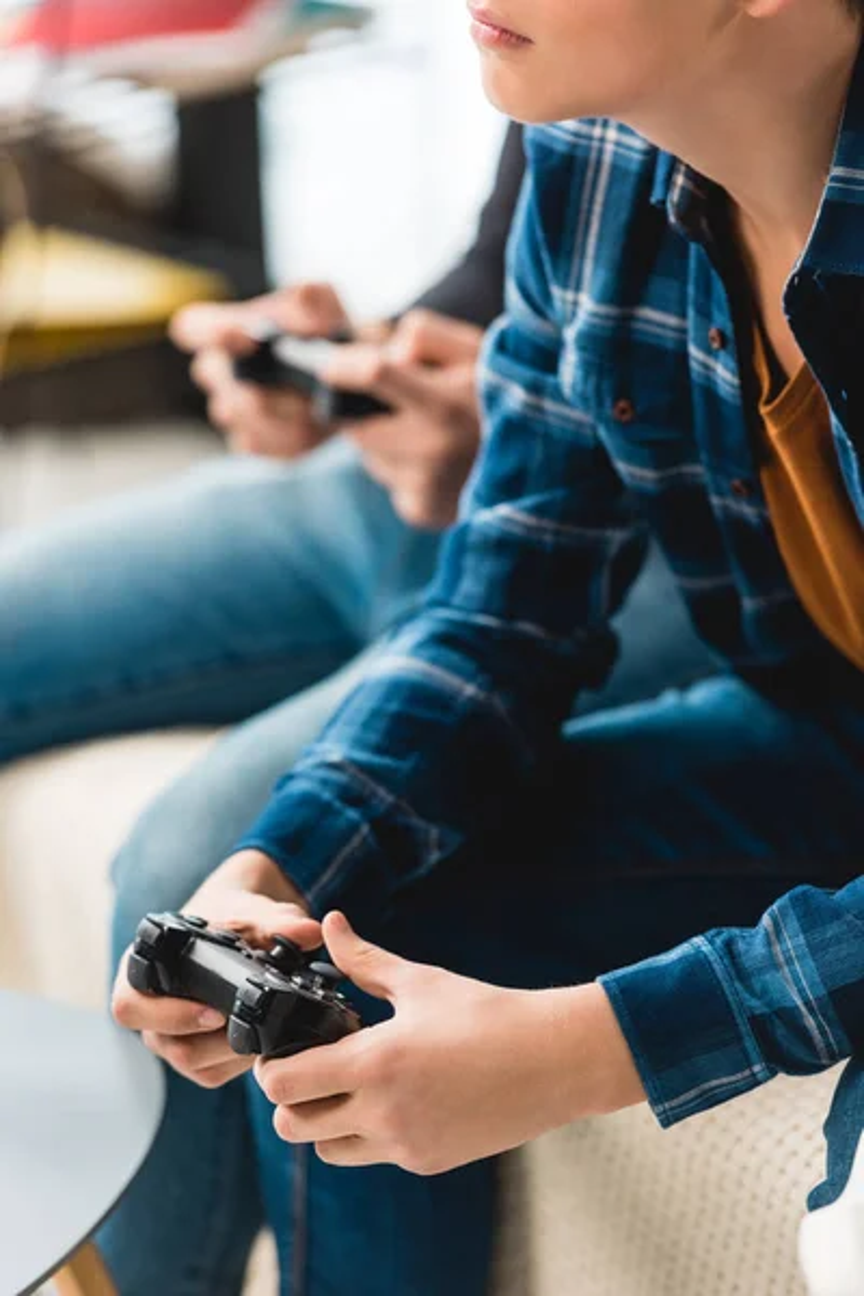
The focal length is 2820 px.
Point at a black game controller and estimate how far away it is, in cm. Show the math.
Position in the image: (243, 983)
Endpoints: (135, 940), (357, 1029)
Apparent size = √((357 − 135)² + (1029 − 940)²) = 239 px
Physical size ≈ 10.5 cm
Distance from the camera = focal length × physical size / apparent size = 2820 × 10.5 / 239 = 123.9 cm
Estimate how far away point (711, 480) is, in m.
1.43
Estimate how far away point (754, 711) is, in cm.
153.2
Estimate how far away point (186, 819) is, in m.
1.58
